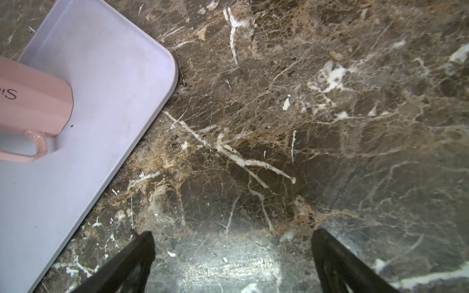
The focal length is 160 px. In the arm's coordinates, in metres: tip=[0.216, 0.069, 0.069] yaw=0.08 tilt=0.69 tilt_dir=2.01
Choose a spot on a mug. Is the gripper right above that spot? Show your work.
Mug: at (49, 98)
Going straight down, the gripper lands at: (251, 214)
Offset right in the image ≈ -0.256 m
Offset up in the image ≈ 0.128 m
Image right, in the arm's axes = (cos(yaw), sin(yaw)) = (cos(0.08), sin(0.08)) = (0.997, 0.080)
Image up, in the arm's axes = (-sin(yaw), cos(yaw)) = (-0.080, 0.997)
Move = offset right · image right + offset up · image up = -0.256 · (0.997, 0.080) + 0.128 · (-0.080, 0.997) = (-0.265, 0.107) m
Target = tip + move = (0.216, 0.069) + (-0.265, 0.107) = (-0.049, 0.176) m
Length of the move = √((-0.265)² + 0.107²) = 0.286 m
Lined up (within 0.02 m)? 0.286 ≥ 0.02, so no
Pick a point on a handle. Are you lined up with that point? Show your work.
Handle: at (39, 138)
Going straight down, the gripper lands at: (251, 214)
Offset right in the image ≈ -0.276 m
Offset up in the image ≈ 0.080 m
Image right, in the arm's axes = (cos(yaw), sin(yaw)) = (cos(0.08), sin(0.08)) = (0.997, 0.080)
Image up, in the arm's axes = (-sin(yaw), cos(yaw)) = (-0.080, 0.997)
Move = offset right · image right + offset up · image up = -0.276 · (0.997, 0.080) + 0.080 · (-0.080, 0.997) = (-0.282, 0.058) m
Target = tip + move = (0.216, 0.069) + (-0.282, 0.058) = (-0.066, 0.127) m
Length of the move = √((-0.282)² + 0.058²) = 0.288 m
Lined up (within 0.02 m)? 0.288 ≥ 0.02, so no
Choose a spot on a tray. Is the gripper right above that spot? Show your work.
Tray: at (87, 46)
Going straight down, the gripper lands at: (251, 214)
Offset right in the image ≈ -0.236 m
Offset up in the image ≈ 0.210 m
Image right, in the arm's axes = (cos(yaw), sin(yaw)) = (cos(0.08), sin(0.08)) = (0.997, 0.080)
Image up, in the arm's axes = (-sin(yaw), cos(yaw)) = (-0.080, 0.997)
Move = offset right · image right + offset up · image up = -0.236 · (0.997, 0.080) + 0.210 · (-0.080, 0.997) = (-0.252, 0.190) m
Target = tip + move = (0.216, 0.069) + (-0.252, 0.190) = (-0.036, 0.259) m
Length of the move = √((-0.252)² + 0.190²) = 0.316 m
Lined up (within 0.02 m)? 0.316 ≥ 0.02, so no
